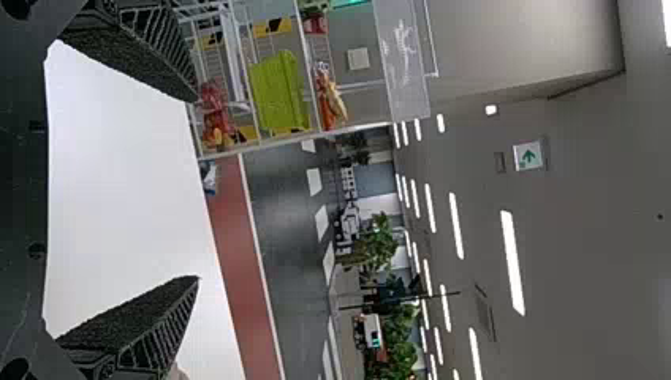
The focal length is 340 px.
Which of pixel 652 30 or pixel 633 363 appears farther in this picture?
pixel 633 363

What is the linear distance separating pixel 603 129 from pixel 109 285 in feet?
9.305

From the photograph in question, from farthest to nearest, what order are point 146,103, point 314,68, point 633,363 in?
point 633,363 → point 314,68 → point 146,103

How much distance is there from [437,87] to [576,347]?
277.4 centimetres

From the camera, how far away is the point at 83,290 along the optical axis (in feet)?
0.998

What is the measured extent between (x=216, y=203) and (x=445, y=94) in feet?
5.869

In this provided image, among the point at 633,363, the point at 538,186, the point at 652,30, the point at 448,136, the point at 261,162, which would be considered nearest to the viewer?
the point at 652,30

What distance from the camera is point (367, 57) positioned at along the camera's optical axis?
2115 millimetres

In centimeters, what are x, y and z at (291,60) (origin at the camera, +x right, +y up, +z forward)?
(-20.3, 58.9, 157.7)

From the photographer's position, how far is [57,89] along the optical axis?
0.313 m

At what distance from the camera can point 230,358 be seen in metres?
0.551

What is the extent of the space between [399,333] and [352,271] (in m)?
1.544

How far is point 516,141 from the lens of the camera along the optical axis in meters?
3.507

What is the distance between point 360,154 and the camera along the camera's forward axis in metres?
6.636

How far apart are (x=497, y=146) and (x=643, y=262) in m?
2.062

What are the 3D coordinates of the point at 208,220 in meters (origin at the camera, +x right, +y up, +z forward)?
(-0.209, -0.053, 0.559)

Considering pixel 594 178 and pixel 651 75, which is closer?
pixel 651 75

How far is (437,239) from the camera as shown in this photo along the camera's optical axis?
635.6 centimetres

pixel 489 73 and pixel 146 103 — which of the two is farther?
pixel 489 73

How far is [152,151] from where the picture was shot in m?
0.444

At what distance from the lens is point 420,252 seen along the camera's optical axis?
649.0 cm

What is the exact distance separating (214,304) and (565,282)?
3449mm

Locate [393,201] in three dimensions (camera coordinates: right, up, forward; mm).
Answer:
(1092, -253, 6544)
